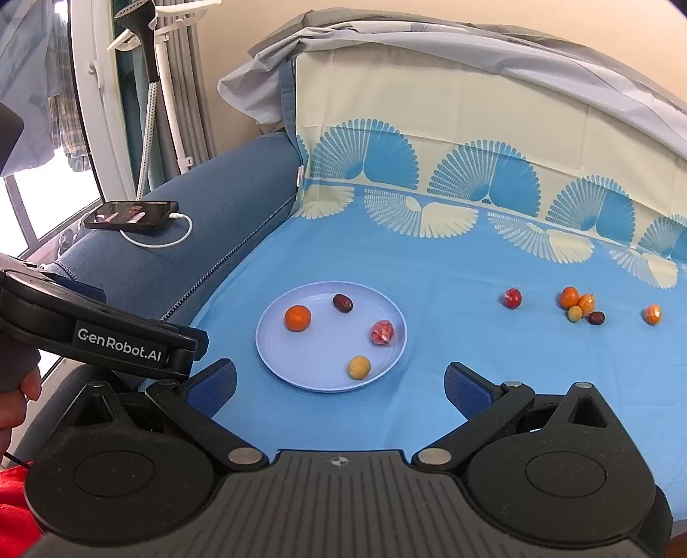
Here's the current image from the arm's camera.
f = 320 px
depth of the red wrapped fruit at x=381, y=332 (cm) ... 40.4
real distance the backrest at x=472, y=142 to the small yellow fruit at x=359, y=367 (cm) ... 56.1
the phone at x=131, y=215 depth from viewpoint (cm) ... 38.9
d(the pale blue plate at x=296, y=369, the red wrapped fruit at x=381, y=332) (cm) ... 11.6
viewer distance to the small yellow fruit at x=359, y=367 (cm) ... 36.5
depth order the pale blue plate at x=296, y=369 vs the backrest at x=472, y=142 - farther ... backrest
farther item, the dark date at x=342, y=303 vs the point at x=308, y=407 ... dark date at x=342, y=303
